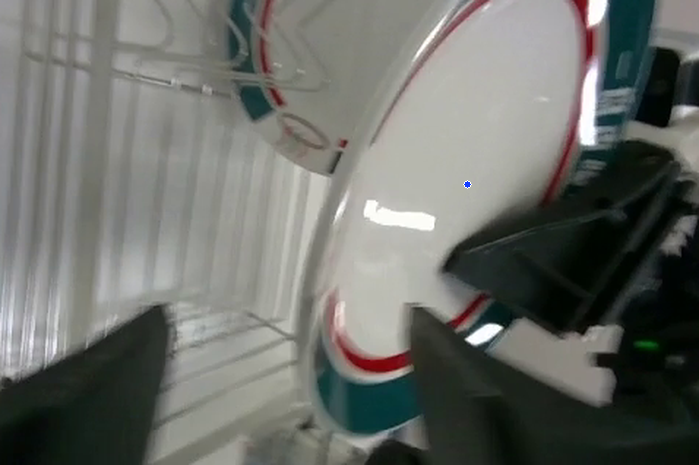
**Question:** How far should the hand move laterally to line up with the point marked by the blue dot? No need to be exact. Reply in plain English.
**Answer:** Approximately 71mm right.

